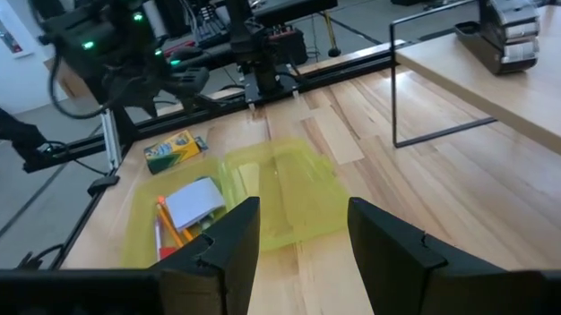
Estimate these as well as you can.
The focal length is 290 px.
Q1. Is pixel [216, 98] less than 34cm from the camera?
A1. No

